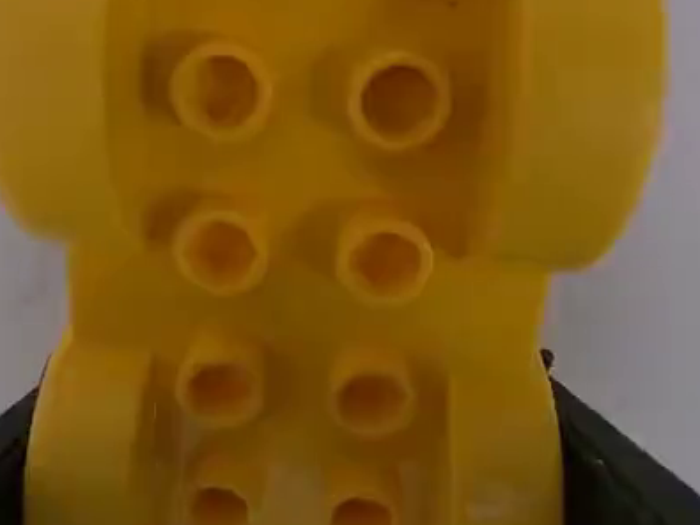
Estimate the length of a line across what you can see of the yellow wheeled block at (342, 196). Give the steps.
Real size ≈ 5.8 cm
Edges: (2, 196), (638, 196)
Apparent size = 638 - 2 = 636 px
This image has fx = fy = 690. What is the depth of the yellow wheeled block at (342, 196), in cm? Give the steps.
Depth = focal length · real size / apparent size = 690 · 5.8 / 636 = 6.3 cm
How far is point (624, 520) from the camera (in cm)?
7.1
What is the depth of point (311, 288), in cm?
7.3
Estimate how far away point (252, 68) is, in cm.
6.3
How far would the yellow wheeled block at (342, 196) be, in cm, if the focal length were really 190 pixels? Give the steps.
Depth = focal length · real size / apparent size = 190 · 5.8 / 636 = 1.7 cm
